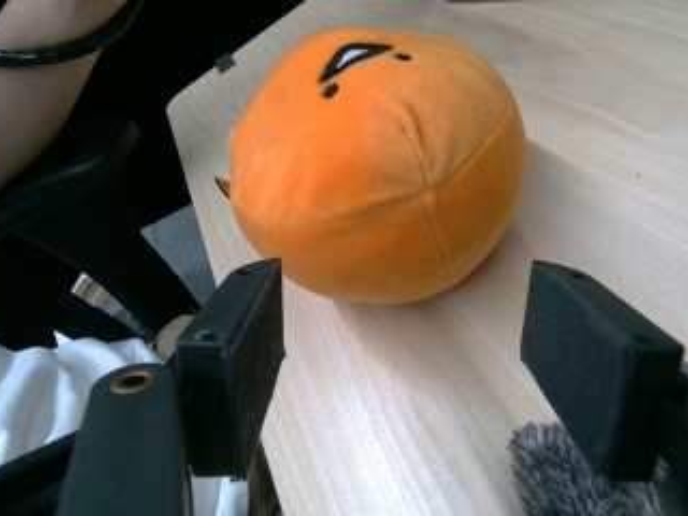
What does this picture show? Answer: A rounded orange plush toy sits on a light wooden table between two black gripper jaws, with part of a person's arm and a black chair at the left.
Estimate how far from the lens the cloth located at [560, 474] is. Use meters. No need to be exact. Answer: Approx. 0.13 metres
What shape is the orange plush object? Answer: It is roundish, like a slightly squashed ball.
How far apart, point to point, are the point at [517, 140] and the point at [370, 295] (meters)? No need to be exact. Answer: Approx. 0.08 metres
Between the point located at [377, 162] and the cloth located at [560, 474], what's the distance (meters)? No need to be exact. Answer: Approx. 0.10 metres
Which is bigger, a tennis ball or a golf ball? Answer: A tennis ball is bigger than a golf ball.
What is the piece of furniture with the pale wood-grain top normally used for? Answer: It is used for working at or putting things on.
